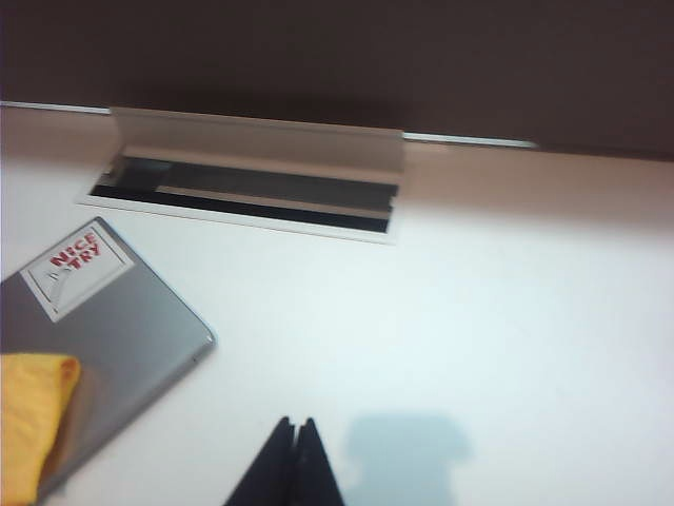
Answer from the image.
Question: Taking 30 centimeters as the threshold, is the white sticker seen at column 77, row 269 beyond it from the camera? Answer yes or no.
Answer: yes

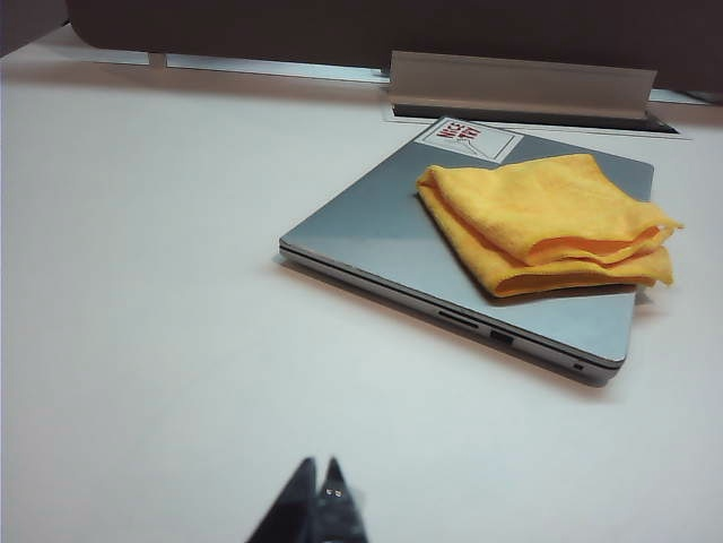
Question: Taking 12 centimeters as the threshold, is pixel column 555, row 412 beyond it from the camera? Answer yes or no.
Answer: yes

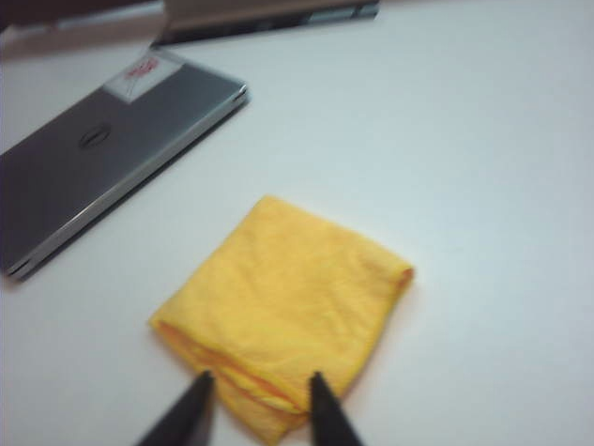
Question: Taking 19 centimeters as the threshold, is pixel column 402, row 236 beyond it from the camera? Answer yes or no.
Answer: yes

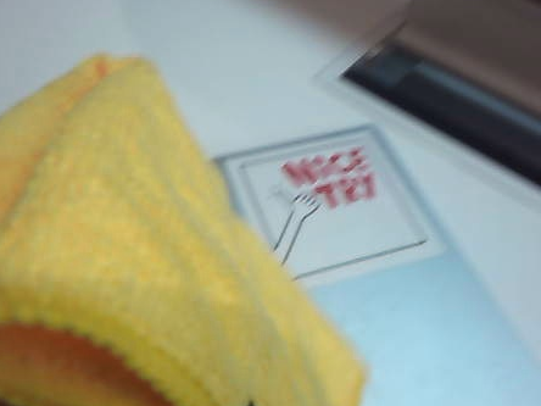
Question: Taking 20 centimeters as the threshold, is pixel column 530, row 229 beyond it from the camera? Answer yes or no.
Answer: yes

